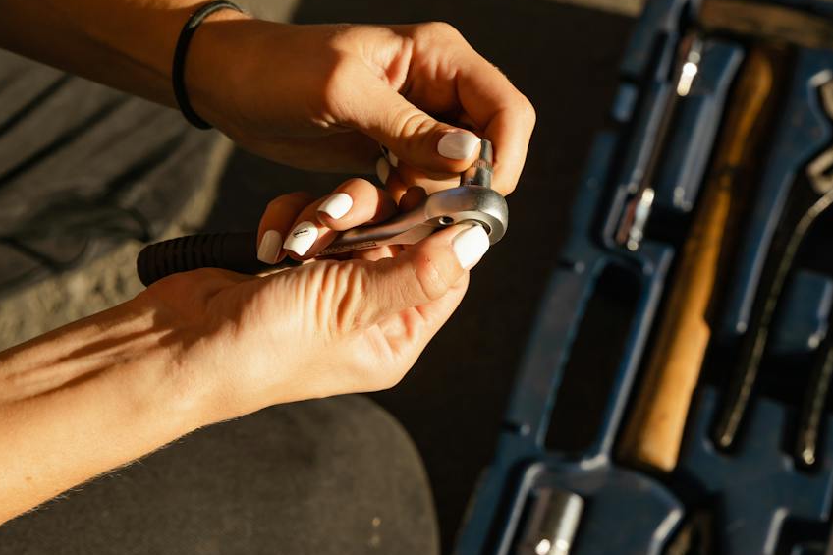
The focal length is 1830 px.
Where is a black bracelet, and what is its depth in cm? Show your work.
Location: (184, 59)
Edges: (184, 118), (211, 0)
Apparent size = √((211 − 184)² + (118 − 0)²) = 121 px
Physical size ≈ 5.5 cm
Depth = focal length × physical size ÷ apparent size = 1830 × 5.5 ÷ 121 = 83.2 cm
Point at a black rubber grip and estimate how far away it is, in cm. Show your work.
Location: (199, 254)
Edges: (139, 262), (254, 248)
Apparent size = √((254 − 139)² + (262 − 248)²) = 116 px
Physical size ≈ 4.9 cm
Depth = focal length × physical size ÷ apparent size = 1830 × 4.9 ÷ 116 = 77.3 cm
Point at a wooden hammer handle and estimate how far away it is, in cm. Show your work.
Location: (697, 281)
Edges: (647, 467), (763, 51)
Apparent size = √((763 − 647)² + (467 − 51)²) = 432 px
Physical size ≈ 23.1 cm
Depth = focal length × physical size ÷ apparent size = 1830 × 23.1 ÷ 432 = 97.9 cm
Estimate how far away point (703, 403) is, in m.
0.963
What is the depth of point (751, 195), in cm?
100.7
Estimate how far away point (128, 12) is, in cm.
83.0
